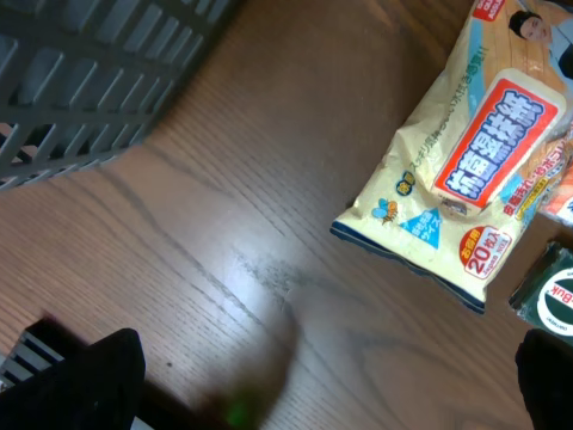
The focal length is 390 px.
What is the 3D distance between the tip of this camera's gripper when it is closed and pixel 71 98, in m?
0.175

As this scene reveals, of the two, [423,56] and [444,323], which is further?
[444,323]

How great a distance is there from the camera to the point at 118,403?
9.3 cm

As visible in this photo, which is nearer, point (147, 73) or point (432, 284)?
point (147, 73)

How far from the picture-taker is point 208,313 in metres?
0.354

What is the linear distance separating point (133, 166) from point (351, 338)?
0.238 meters

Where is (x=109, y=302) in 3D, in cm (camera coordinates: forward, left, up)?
(37.2, 16.1, -8.0)

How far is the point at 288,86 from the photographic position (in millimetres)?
307

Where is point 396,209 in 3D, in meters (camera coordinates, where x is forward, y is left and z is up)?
(0.269, -0.079, 0.004)

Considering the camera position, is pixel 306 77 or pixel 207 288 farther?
pixel 207 288

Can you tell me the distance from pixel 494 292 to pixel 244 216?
217 millimetres

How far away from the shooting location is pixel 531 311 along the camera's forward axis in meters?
0.277

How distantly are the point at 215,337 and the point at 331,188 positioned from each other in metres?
0.171

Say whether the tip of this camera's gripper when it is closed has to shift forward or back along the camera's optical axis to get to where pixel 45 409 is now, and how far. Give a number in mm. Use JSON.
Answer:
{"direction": "back", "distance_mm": 21}

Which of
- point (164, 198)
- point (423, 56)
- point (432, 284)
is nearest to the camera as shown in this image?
point (423, 56)

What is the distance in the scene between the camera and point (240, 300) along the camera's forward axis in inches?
13.61

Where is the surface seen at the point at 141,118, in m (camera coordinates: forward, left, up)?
(0.281, 0.100, 0.067)

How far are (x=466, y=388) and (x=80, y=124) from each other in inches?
13.68

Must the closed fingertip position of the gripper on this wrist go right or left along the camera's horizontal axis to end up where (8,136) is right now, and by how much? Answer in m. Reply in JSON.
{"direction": "left", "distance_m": 0.128}

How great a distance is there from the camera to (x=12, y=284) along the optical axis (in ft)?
1.272

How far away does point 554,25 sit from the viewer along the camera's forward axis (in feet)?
0.720

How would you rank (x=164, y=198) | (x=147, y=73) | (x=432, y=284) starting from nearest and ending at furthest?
(x=147, y=73) → (x=432, y=284) → (x=164, y=198)

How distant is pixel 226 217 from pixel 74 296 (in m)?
0.167

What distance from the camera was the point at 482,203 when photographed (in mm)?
265

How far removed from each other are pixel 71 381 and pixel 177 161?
27.1 cm

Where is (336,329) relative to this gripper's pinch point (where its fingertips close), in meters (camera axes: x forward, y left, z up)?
(0.239, -0.035, -0.065)

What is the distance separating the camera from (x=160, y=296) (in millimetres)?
360
